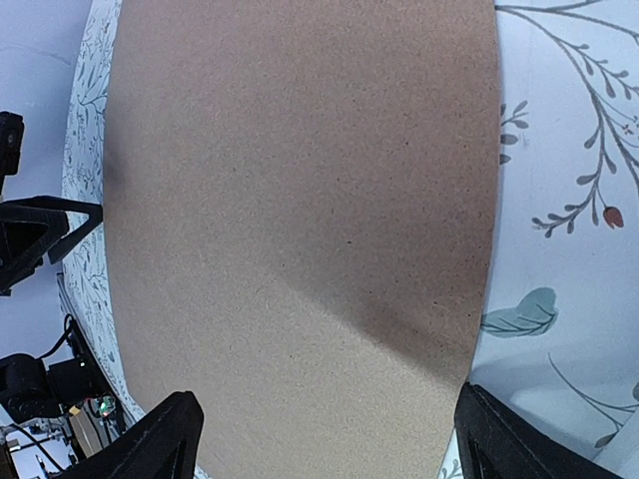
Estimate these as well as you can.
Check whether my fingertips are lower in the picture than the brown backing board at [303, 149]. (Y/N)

Y.

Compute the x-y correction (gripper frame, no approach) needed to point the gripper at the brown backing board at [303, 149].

0.8 cm left / 6.5 cm up.

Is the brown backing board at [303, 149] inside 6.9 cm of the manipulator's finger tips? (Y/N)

N.

